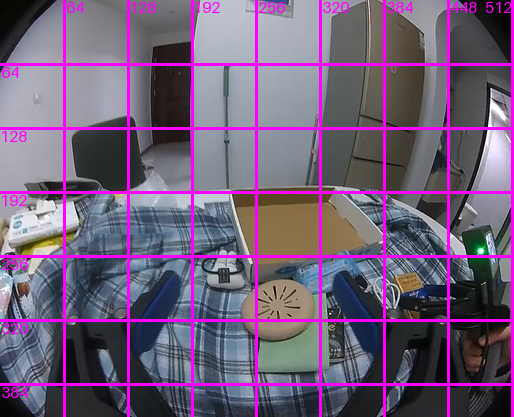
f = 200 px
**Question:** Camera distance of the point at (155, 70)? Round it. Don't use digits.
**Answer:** Two hundred sixty-four centimetres.

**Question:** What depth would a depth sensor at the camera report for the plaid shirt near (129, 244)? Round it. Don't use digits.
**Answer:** Twenty-three centimetres.

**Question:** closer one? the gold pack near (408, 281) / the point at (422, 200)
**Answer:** The gold pack near (408, 281).

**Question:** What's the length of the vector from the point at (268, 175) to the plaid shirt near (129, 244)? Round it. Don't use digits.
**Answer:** One hundred thirty-four centimetres.

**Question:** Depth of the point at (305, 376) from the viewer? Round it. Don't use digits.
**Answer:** Fifteen centimetres.

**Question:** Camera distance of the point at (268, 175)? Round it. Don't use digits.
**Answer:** One hundred forty-nine centimetres.

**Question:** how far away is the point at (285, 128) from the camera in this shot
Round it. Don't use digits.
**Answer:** One hundred thirty-one centimetres.

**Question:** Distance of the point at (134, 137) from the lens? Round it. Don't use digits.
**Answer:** Seventy-nine centimetres.

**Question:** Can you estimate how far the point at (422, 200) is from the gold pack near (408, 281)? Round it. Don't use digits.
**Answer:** One hundred seventy-nine centimetres.

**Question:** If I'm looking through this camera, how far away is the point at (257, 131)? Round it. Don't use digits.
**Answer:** One hundred twenty-nine centimetres.

